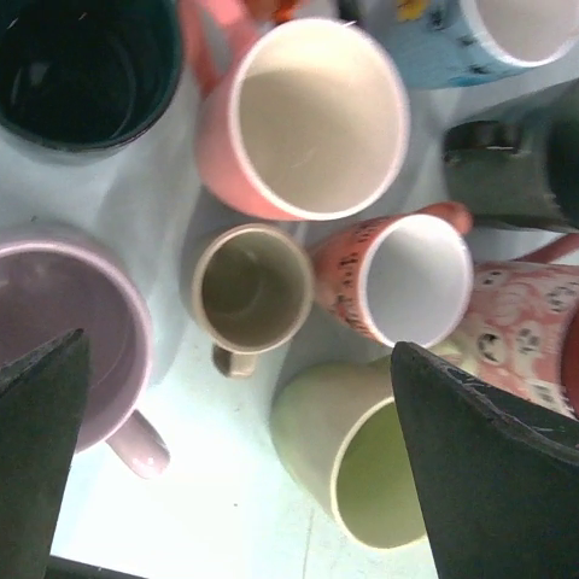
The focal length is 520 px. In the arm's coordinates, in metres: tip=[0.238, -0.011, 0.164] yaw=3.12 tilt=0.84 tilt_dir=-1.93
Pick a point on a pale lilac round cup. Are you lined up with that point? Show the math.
Pale lilac round cup: at (41, 286)
Where the gripper would land, going straight down: (145, 296)
Error right in the picture ~ -0.055 m
Error up in the picture ~ 0.007 m
Picture right, in the arm's axes = (cos(yaw), sin(yaw)) = (cos(3.12), sin(3.12)) = (-1.000, 0.022)
Picture up, in the arm's axes = (-sin(yaw), cos(yaw)) = (-0.022, -1.000)
Move = error right * picture right + error up * picture up = -0.055 * (-1.000, 0.022) + 0.007 * (-0.022, -1.000) = (0.055, -0.008) m
Goal = tip + move = (0.238, -0.011) + (0.055, -0.008) = (0.293, -0.019) m
Distance to move = sqrt(0.055**2 + (-0.008)**2) = 0.056 m
Lined up (within 0.02 m)? 0.056 >= 0.02, so no
